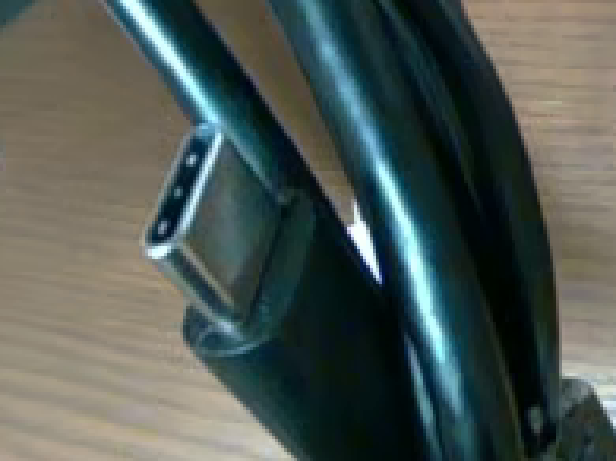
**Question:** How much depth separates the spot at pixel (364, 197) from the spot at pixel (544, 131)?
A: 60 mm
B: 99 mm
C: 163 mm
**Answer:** C

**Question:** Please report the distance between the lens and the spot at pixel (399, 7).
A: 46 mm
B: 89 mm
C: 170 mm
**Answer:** B

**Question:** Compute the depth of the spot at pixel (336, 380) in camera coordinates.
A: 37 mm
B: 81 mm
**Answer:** B

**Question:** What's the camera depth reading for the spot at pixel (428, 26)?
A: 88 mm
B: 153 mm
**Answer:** A

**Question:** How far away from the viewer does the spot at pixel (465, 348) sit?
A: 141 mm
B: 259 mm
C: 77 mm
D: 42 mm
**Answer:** C

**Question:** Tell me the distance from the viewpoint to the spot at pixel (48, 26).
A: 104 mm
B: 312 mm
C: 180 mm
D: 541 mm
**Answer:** B

